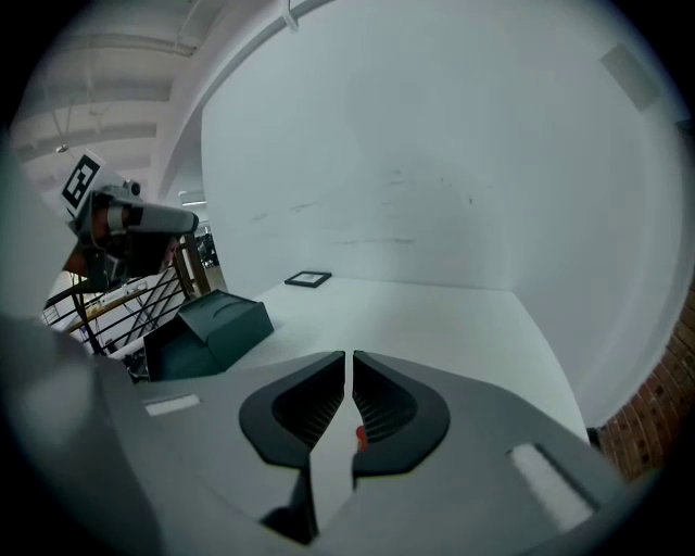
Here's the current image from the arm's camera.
Q: How far into the scene is point [384, 238], counting from the camera (cm)?
A: 50.1
Q: Of point [269, 252] and point [449, 358], which one is farther from the camera?
A: point [269, 252]
Q: Point [384, 238] and point [407, 293]: distance (cm)?
A: 18.4
Q: Give an estimate of the distance between point [449, 358] and point [391, 285]. (Unit: cm)
A: 30.4
Q: Which one is closer up, point [380, 160] or point [449, 178]?
A: point [449, 178]
Q: Quick one: depth of point [391, 285] (cm)?
A: 51.6
Q: how far away is point [407, 293] from the camera in this shot
(Unit: cm)
A: 45.3
